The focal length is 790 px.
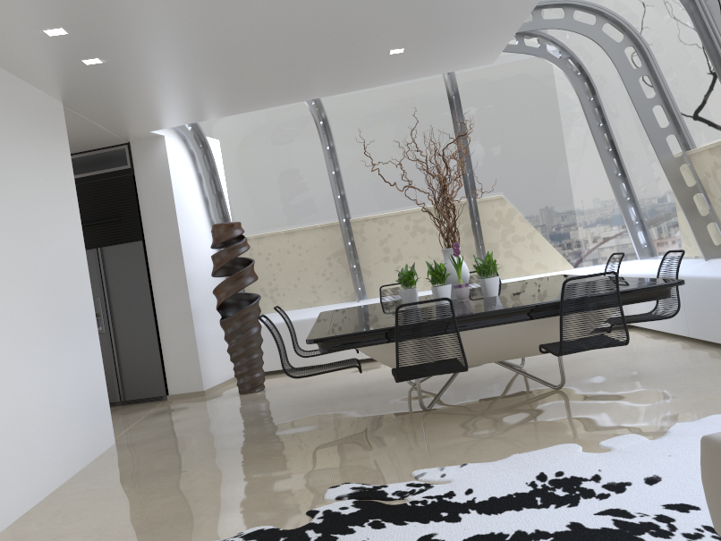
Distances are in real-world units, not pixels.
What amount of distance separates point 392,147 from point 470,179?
992 millimetres

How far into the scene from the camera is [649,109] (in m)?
7.13

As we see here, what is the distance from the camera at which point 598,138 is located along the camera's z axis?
8.64 metres

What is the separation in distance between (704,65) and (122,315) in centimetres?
645

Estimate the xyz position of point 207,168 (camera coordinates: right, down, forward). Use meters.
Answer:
(-1.87, -1.24, 9.73)

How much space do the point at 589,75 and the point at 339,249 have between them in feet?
11.6

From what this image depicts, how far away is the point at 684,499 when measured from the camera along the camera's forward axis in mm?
3263

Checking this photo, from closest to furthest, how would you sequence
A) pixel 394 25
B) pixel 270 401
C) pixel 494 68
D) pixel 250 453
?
pixel 250 453
pixel 394 25
pixel 270 401
pixel 494 68

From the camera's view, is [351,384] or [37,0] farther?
[351,384]

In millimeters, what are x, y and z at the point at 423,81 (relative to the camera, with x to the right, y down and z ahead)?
(704, -2105, 8802)

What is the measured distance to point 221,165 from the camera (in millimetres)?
9710

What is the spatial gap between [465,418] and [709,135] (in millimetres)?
3377

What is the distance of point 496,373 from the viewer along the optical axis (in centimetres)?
721

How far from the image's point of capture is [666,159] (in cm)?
714

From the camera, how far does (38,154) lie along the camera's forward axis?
601cm

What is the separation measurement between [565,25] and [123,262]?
17.4 feet

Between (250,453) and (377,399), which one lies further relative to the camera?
(377,399)

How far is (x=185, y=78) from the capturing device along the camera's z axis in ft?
21.4

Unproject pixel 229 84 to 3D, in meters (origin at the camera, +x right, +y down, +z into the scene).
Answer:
(-1.14, -1.62, 6.95)

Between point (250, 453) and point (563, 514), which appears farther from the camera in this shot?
point (250, 453)

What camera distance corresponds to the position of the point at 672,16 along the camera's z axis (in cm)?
640

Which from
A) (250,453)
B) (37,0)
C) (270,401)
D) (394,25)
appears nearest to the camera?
(37,0)

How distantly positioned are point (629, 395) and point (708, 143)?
267 centimetres
